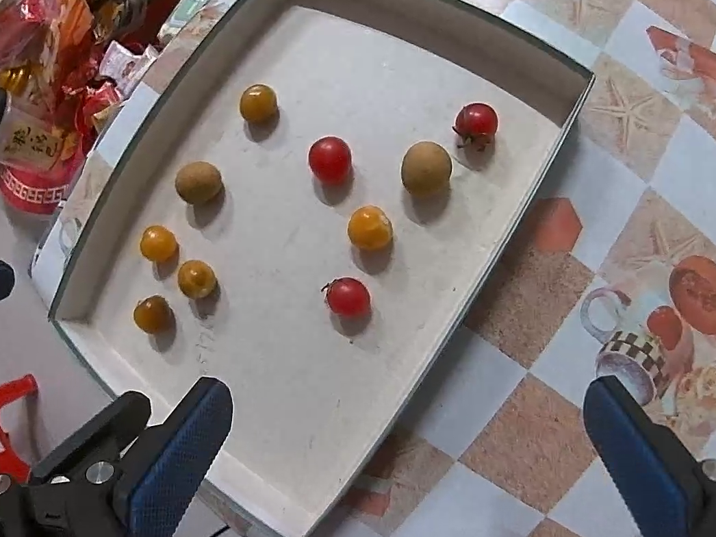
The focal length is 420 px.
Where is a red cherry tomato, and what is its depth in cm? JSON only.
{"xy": [331, 157], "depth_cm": 20.6}
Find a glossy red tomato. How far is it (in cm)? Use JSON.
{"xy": [476, 122], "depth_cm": 20.4}
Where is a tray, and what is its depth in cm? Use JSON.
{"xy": [369, 57], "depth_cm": 23.3}
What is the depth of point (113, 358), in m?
0.220
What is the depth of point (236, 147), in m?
0.232
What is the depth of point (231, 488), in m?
0.189
